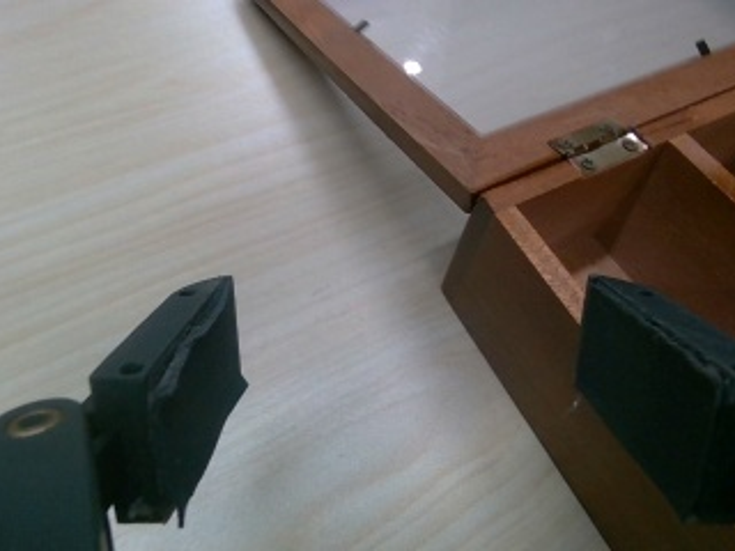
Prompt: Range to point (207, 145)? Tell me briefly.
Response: I'd estimate 19.5 cm.

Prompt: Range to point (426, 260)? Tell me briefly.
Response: I'd estimate 17.7 cm.

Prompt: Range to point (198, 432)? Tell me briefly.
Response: I'd estimate 7.8 cm.

